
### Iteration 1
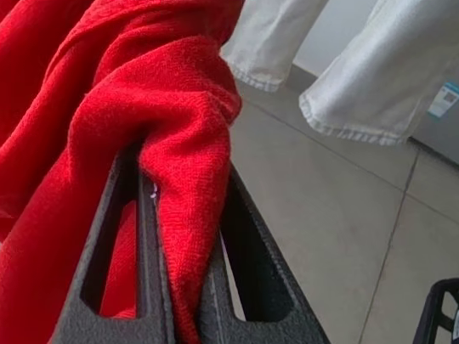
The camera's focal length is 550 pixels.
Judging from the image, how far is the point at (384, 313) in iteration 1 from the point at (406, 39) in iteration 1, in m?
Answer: approximately 0.630 metres
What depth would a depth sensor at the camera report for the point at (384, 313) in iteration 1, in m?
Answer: approximately 1.194 metres

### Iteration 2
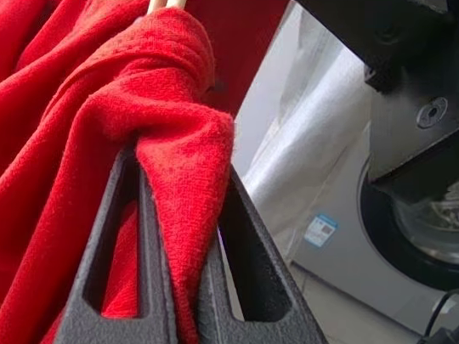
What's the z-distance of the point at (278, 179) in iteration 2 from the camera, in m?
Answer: approximately 0.901 metres
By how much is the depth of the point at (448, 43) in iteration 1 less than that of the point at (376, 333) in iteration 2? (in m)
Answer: 0.885 metres
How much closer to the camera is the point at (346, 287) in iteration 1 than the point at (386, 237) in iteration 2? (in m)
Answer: 0.359 metres
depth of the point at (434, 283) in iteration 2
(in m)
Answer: approximately 1.564 metres
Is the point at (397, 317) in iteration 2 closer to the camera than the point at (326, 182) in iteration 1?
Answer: no
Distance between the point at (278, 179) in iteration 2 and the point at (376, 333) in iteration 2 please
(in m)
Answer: approximately 0.936 metres
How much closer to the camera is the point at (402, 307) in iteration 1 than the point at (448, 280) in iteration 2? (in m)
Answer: 0.323 metres
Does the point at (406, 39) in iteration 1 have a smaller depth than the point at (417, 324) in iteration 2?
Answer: yes
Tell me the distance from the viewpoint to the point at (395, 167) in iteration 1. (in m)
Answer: approximately 1.521 metres
